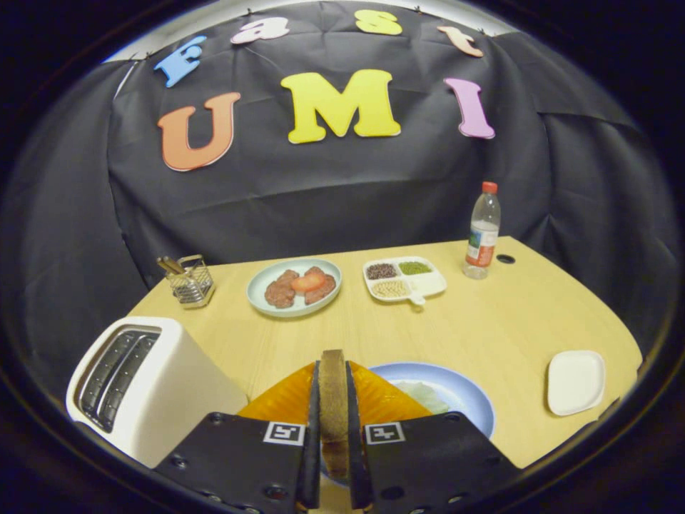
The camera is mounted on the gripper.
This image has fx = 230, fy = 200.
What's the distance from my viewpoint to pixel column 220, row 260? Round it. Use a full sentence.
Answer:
The z-distance from the camera to pixel column 220, row 260 is 72 cm.
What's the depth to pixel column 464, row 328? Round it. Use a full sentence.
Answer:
From the viewpoint of this photo, pixel column 464, row 328 is 32 cm away.
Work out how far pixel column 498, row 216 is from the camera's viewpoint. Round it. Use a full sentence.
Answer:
The camera sees pixel column 498, row 216 at a depth of 39 cm.
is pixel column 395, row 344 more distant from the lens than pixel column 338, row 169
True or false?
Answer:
false
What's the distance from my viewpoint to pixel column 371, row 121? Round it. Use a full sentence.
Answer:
The distance from the camera to pixel column 371, row 121 is 60 cm.
